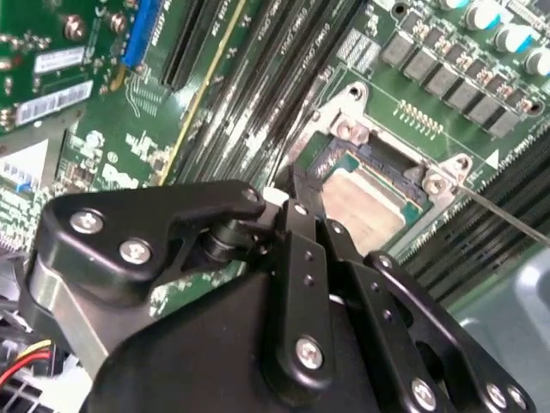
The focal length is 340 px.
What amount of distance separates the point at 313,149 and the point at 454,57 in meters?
0.064

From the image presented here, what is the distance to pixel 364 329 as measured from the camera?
3.20 inches

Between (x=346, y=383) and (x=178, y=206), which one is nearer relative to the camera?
(x=346, y=383)

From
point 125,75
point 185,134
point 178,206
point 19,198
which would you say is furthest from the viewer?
point 19,198

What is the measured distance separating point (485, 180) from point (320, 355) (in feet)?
0.416

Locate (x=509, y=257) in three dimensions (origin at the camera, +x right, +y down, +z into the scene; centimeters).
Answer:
(11.5, 2.6, 16.5)

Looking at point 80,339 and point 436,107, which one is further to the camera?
point 436,107

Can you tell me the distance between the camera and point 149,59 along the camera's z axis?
14.3 cm

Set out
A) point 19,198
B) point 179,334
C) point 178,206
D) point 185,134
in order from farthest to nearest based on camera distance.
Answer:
point 19,198 > point 185,134 > point 178,206 > point 179,334

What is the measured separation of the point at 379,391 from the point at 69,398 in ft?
0.794

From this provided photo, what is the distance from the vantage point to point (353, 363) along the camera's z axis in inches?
2.92

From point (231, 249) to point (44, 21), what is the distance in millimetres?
80

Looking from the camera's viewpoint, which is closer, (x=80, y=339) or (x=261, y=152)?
(x=80, y=339)

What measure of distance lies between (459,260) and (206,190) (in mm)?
135

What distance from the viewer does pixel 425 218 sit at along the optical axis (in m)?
0.161

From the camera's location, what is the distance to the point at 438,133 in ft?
0.463

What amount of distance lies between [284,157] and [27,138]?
96 mm

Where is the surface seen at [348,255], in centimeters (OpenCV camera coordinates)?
(2.5, 1.7, 11.4)

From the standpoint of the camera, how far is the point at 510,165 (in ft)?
0.468

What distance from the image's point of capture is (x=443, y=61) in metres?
0.126

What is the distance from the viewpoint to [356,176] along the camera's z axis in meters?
0.150

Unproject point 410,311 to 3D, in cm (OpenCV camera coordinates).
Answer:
(4.2, 3.3, 10.4)

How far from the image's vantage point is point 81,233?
0.065 meters
